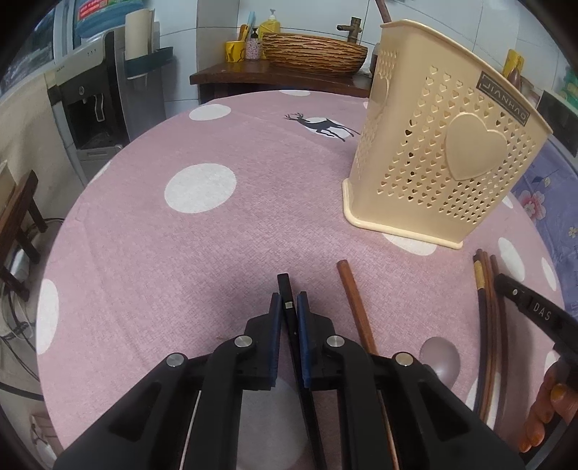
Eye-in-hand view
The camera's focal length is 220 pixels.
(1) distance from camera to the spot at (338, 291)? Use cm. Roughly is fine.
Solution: 14 cm.
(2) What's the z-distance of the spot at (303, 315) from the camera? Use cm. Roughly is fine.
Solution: 10 cm.
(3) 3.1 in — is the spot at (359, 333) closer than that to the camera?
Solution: No.
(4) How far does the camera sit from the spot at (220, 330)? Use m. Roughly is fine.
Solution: 0.12 m.
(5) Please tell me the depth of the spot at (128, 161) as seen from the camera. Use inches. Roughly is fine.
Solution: 8 in.
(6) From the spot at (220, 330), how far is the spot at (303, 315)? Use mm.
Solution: 54 mm.
